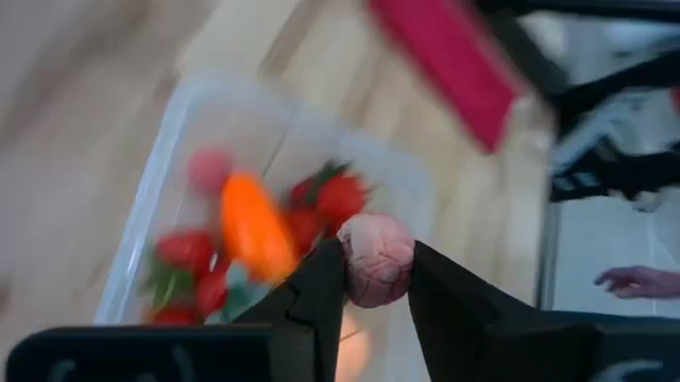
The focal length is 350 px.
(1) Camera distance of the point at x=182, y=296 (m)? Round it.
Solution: Around 0.18 m.
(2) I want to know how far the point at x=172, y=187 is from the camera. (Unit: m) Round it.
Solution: Approximately 0.22 m.
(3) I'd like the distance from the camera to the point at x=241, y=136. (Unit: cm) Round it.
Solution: Close to 25 cm.
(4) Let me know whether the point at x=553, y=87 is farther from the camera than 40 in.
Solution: no
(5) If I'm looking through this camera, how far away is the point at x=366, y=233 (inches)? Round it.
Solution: Roughly 4 in.
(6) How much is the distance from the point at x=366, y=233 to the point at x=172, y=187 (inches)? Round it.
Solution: Estimated: 6 in.
